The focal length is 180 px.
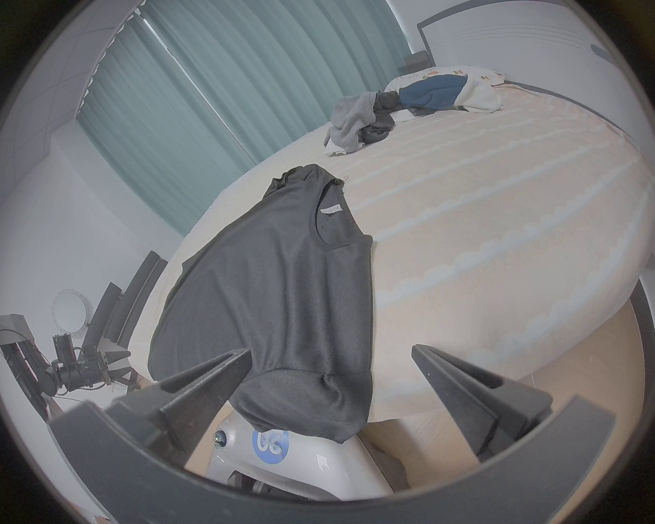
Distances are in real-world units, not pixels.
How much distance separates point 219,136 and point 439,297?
1.965 meters

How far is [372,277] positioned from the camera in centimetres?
17.1

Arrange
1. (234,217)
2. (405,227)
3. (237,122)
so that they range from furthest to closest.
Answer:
(237,122)
(234,217)
(405,227)

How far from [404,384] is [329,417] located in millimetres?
65

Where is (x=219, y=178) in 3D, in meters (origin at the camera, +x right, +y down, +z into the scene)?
(-1.135, -0.880, 1.576)

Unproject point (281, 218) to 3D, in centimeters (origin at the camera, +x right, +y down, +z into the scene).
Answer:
(-8.9, -8.5, 33.3)

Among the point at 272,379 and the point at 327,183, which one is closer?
the point at 272,379

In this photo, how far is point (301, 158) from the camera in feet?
1.995

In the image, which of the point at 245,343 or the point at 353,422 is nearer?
the point at 353,422

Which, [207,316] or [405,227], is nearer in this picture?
[405,227]

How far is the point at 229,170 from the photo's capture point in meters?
1.522

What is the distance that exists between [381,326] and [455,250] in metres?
0.099

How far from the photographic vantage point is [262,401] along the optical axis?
148 mm

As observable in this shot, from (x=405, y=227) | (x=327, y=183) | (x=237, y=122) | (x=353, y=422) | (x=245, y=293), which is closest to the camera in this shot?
(x=353, y=422)

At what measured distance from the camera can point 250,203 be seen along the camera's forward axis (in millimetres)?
549

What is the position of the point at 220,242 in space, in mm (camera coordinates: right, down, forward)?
(-291, -55, 436)

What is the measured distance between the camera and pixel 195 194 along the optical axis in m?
1.687

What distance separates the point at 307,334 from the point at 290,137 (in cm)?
169.7

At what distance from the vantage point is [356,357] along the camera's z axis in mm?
129

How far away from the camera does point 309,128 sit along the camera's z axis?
1297 millimetres

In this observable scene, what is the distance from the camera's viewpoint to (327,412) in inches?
4.55

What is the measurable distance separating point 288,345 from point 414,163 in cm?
32.2

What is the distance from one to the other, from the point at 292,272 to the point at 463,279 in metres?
0.189
